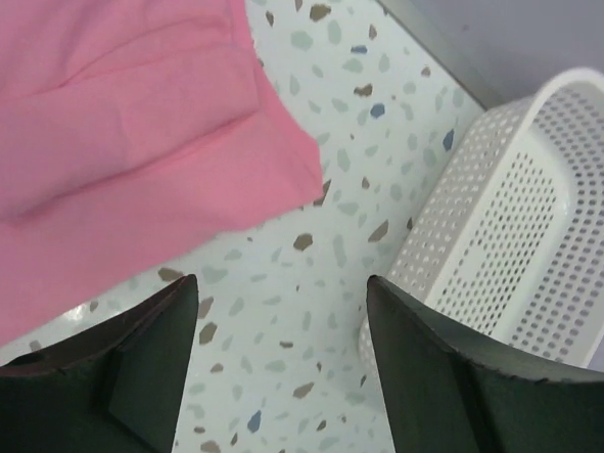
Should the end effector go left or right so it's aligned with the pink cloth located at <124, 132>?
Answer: The answer is left.
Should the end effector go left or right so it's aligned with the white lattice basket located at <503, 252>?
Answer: The answer is right.
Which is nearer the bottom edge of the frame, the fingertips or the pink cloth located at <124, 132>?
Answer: The fingertips are closer to the bottom edge than the pink cloth located at <124, 132>.
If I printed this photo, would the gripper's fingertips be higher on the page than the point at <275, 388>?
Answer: Yes.
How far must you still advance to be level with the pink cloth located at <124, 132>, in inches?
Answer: About 6.0 inches.
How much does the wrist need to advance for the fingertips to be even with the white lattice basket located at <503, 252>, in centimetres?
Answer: Approximately 19.3 centimetres.
